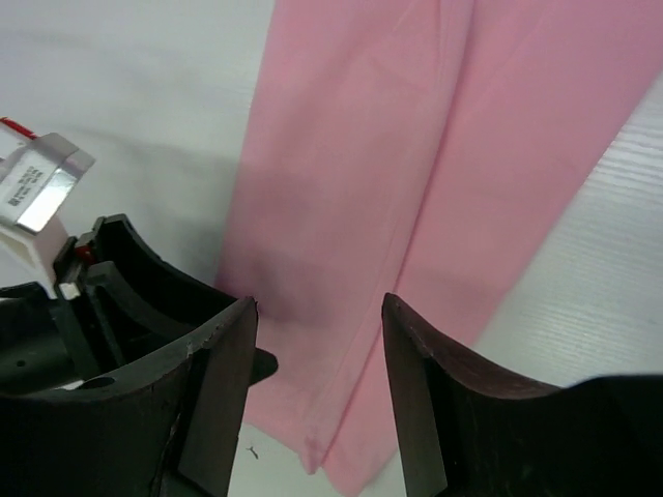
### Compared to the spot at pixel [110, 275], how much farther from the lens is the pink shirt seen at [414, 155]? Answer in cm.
Approximately 5.5 centimetres.

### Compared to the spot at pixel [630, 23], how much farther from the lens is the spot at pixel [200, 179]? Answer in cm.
Approximately 12.0 centimetres.

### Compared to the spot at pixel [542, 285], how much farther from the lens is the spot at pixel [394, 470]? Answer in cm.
Approximately 6.9 centimetres.

